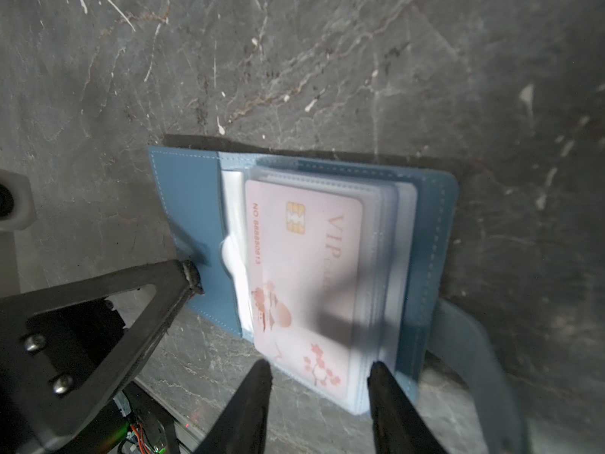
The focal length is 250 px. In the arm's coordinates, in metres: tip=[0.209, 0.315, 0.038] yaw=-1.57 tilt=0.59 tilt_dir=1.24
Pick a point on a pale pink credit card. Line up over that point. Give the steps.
Pale pink credit card: at (307, 267)
Going straight down, the gripper lands at: (335, 350)
Gap right in the image ~ -0.013 m
Gap up in the image ~ 0.032 m
Image right, in the arm's axes = (cos(yaw), sin(yaw)) = (cos(-1.57), sin(-1.57)) = (0.001, -1.000)
Image up, in the arm's axes = (-sin(yaw), cos(yaw)) = (1.000, 0.001)
Move = gap right * image right + gap up * image up = -0.013 * (0.001, -1.000) + 0.032 * (1.000, 0.001) = (0.032, 0.013) m
Target = tip + move = (0.209, 0.315) + (0.032, 0.013) = (0.241, 0.328) m
Distance to move = sqrt(0.032**2 + 0.013**2) = 0.035 m
Lined up to begin with (within 0.02 m)? 0.035 >= 0.02, so no
